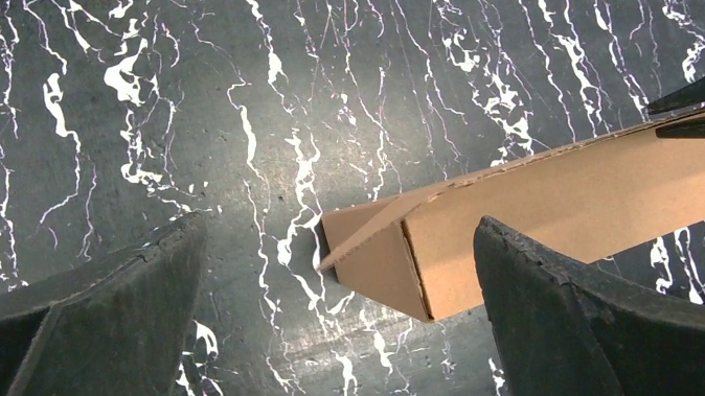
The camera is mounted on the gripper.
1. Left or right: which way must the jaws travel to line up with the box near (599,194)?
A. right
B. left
A
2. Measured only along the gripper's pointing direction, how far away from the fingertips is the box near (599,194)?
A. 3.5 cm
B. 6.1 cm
B
